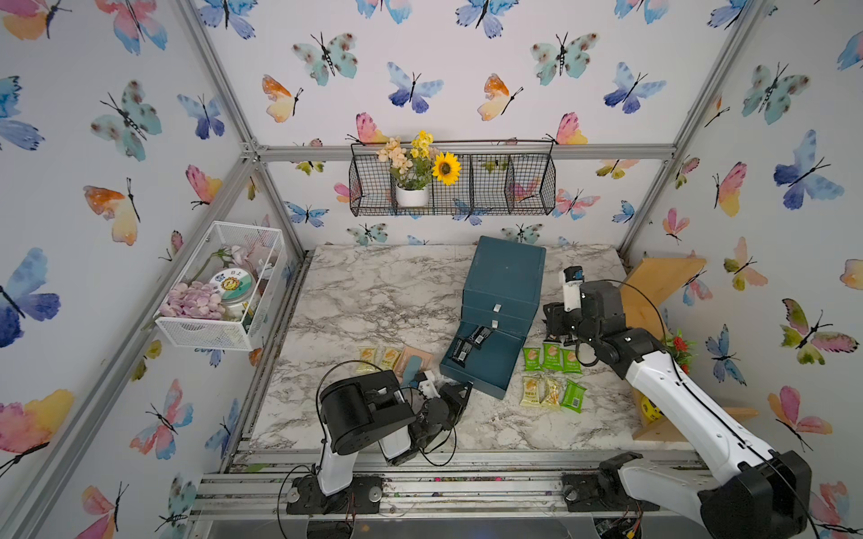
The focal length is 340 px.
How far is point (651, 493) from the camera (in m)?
0.58
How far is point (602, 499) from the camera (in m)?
0.73
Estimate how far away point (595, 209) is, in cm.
113.1
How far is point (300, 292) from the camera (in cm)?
113.4
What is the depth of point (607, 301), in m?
0.58
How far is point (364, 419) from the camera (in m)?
0.49
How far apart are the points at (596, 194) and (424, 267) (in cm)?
60.6
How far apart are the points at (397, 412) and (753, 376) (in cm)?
80.1
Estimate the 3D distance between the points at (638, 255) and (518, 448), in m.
0.80
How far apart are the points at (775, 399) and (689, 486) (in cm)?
36.2
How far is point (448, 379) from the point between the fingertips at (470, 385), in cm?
6.8
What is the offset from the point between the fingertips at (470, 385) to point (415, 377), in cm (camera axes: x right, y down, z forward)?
-14.0, -2.5, -2.4
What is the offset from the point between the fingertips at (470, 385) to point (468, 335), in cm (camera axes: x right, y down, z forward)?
0.2, -11.5, 9.5
